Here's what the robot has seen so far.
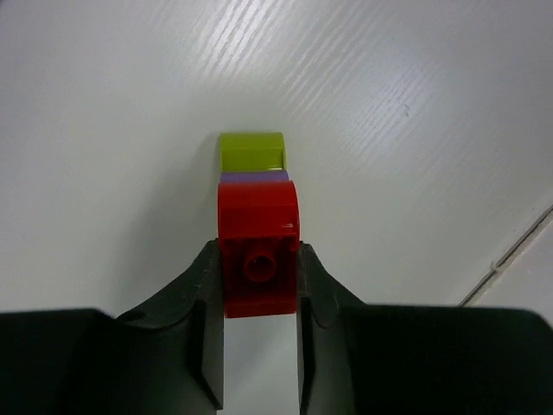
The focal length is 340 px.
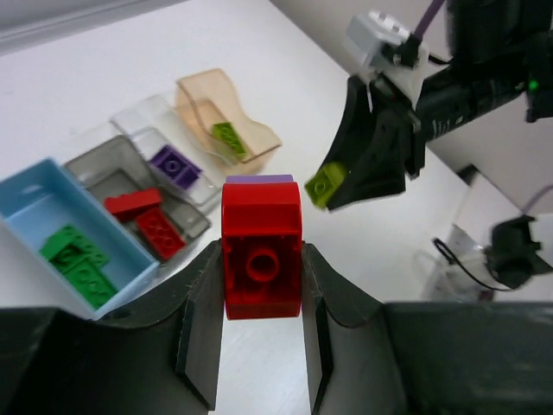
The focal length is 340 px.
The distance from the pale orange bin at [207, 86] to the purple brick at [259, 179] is 451 millimetres.
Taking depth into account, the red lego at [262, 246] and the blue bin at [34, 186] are 360 millimetres apart.
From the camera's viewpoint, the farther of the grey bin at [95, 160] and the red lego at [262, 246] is the grey bin.
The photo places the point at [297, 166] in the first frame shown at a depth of 185 millimetres.
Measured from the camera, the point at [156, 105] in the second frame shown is 529 millimetres away.
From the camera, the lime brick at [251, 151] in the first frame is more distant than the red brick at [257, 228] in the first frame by 31 millimetres.
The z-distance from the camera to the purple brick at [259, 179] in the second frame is 149 millimetres.
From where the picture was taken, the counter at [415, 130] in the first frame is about 188 millimetres away.
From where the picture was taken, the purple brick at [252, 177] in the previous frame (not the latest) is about 149 millimetres away.
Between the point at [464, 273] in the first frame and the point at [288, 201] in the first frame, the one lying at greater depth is the point at [464, 273] in the first frame.
